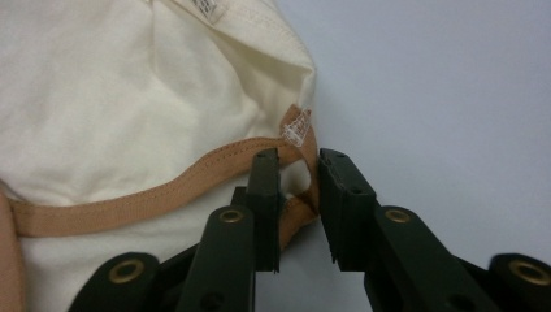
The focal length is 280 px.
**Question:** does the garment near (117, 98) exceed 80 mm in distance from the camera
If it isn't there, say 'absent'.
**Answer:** yes

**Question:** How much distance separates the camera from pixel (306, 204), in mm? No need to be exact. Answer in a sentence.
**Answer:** The estimated depth of pixel (306, 204) from the camera is 97 mm.

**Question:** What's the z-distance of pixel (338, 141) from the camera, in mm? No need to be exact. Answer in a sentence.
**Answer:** In this image, the depth of pixel (338, 141) is roughly 128 mm.

